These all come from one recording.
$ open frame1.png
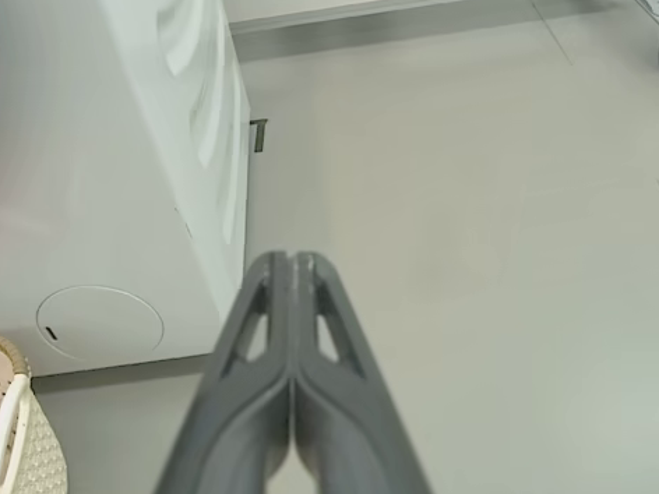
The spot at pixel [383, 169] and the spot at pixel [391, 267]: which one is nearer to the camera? The spot at pixel [391, 267]
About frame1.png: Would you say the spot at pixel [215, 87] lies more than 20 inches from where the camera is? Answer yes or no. Yes
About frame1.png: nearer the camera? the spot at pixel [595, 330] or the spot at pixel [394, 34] The spot at pixel [595, 330]
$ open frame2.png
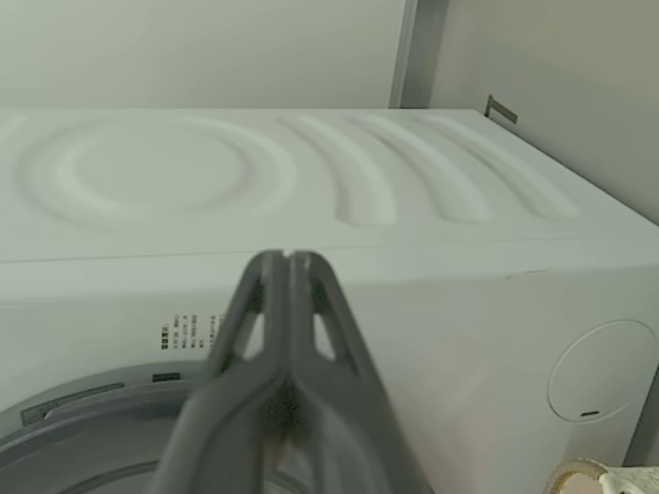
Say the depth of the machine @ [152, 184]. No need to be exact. 20 inches
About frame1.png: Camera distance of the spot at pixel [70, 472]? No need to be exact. 22 inches
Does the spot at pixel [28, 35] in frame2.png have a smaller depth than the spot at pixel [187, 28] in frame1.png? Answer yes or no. No
